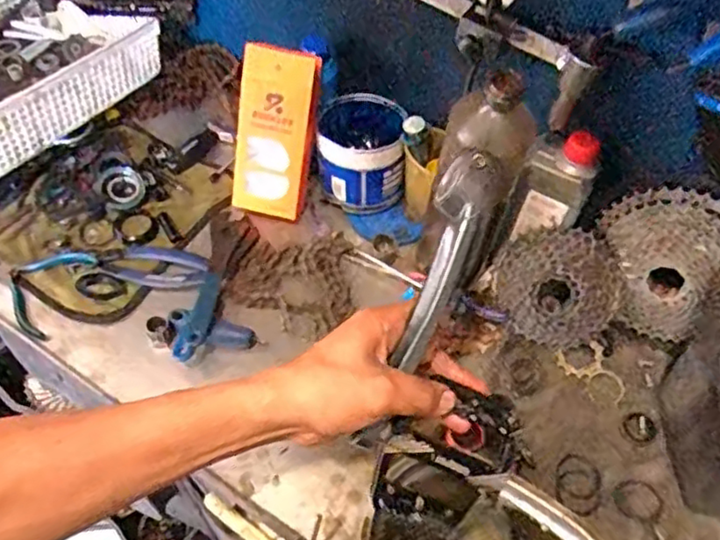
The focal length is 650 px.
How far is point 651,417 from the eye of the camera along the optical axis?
64.5cm

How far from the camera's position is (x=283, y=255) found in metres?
0.72

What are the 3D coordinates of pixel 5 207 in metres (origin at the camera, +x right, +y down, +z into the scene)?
(-0.390, -0.069, 0.731)

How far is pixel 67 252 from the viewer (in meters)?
0.70

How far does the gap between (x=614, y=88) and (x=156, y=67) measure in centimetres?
54.8

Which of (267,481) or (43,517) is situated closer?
(43,517)

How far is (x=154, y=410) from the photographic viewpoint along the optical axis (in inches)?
15.75

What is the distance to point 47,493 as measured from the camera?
371 mm

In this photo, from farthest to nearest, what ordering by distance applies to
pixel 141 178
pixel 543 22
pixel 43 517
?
1. pixel 141 178
2. pixel 543 22
3. pixel 43 517

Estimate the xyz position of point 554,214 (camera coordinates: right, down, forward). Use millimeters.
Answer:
(194, -56, 648)

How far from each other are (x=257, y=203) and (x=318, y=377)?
0.38 m

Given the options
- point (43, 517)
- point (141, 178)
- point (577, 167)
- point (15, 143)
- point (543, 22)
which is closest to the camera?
point (43, 517)

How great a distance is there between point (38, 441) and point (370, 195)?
44.1 cm

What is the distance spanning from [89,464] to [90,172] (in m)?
0.46

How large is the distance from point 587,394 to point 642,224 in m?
0.18

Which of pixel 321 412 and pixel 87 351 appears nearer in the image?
pixel 321 412

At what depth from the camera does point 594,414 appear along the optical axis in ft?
2.11

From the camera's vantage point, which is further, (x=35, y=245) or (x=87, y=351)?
(x=35, y=245)

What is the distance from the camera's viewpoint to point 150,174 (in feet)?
2.52

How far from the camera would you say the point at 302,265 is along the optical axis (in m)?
0.71

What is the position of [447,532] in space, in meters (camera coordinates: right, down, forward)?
(0.075, 0.224, 0.555)

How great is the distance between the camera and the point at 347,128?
2.501 feet

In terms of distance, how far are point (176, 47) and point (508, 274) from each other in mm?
499
